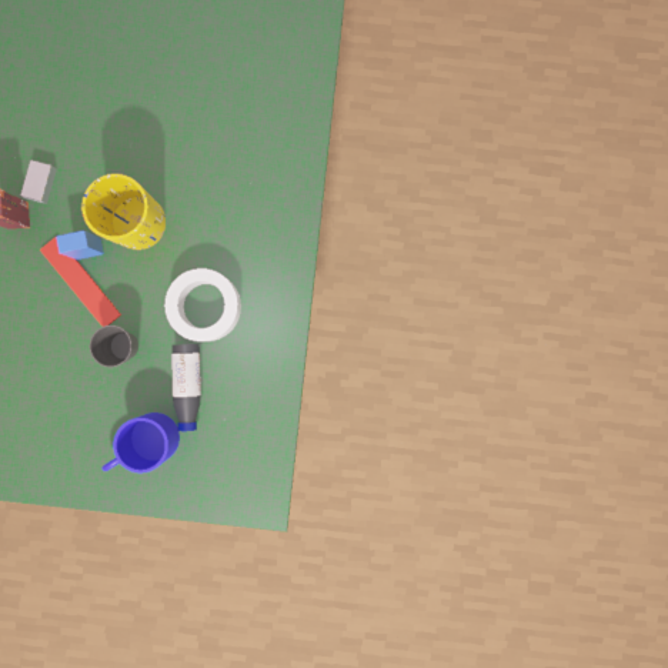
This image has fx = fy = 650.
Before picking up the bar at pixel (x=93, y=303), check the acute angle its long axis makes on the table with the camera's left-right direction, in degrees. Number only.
50

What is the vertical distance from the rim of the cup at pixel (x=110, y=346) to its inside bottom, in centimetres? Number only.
7.0

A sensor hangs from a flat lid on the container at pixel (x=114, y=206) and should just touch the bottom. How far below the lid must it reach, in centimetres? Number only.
12.2

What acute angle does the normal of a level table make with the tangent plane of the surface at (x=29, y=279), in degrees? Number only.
90

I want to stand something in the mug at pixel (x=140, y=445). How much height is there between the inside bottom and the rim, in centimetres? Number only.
7.9

